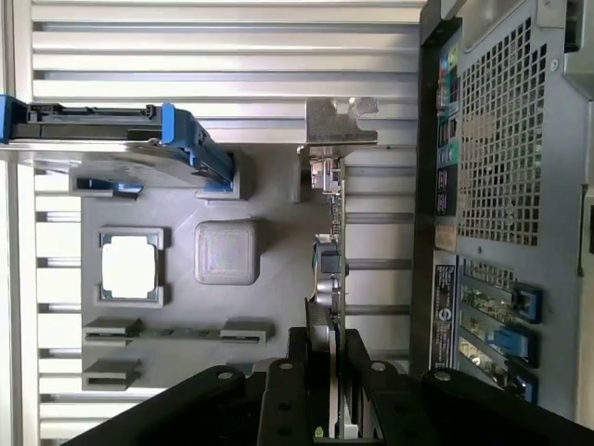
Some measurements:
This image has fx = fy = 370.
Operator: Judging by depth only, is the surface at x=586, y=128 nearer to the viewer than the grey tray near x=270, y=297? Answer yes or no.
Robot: Yes.
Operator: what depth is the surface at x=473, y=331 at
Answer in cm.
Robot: 25.2 cm.
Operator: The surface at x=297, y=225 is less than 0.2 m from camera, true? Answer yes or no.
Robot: No.
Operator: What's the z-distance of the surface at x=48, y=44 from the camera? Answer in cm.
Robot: 30.8 cm.
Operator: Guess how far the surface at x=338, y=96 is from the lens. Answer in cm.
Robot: 30.5 cm.
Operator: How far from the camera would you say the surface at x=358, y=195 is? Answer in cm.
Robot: 30.8 cm.
